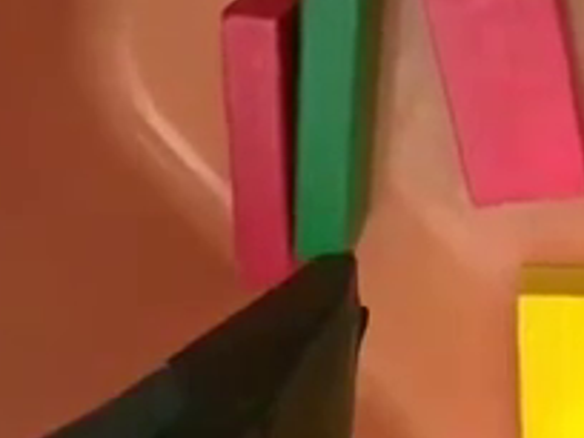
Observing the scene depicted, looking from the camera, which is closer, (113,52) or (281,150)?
(281,150)

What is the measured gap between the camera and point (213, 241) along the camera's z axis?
0.27 metres

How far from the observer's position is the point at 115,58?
248 millimetres

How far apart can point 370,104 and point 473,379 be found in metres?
0.09

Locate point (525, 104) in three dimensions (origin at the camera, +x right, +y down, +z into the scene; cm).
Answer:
(5.4, -2.6, 20.9)

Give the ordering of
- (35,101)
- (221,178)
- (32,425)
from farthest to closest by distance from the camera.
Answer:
1. (221,178)
2. (35,101)
3. (32,425)

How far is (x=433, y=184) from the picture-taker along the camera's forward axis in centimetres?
24.5

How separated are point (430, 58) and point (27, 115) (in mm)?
98

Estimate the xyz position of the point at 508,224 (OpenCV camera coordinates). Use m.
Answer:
(0.058, 0.002, 0.245)

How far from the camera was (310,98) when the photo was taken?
0.22m

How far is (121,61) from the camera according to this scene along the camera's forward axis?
24.9 centimetres

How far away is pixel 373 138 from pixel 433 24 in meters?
0.04

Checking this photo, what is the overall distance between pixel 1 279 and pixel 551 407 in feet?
0.48

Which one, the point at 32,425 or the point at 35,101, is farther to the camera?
the point at 35,101

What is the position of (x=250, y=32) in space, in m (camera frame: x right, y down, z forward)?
(-0.009, -0.043, 0.215)

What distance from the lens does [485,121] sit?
0.703 ft

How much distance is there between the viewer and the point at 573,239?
241mm

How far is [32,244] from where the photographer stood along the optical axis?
0.23m

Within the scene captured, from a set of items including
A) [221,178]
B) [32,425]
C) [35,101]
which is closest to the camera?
[32,425]

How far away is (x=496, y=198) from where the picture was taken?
0.734ft

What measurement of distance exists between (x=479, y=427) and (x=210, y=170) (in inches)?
4.47

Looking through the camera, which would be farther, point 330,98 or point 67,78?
point 67,78
